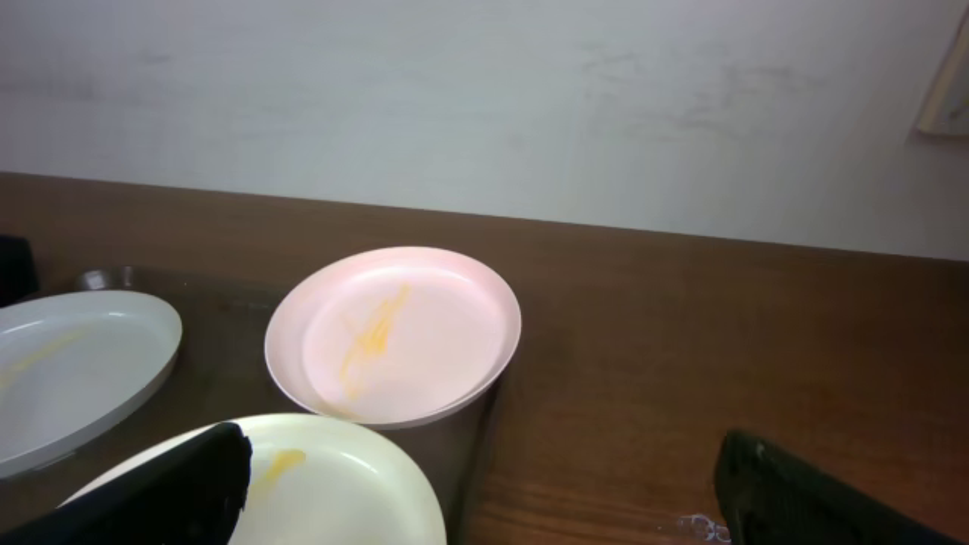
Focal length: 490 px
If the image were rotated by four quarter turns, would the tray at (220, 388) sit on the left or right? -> left
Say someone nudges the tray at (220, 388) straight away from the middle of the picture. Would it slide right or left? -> left
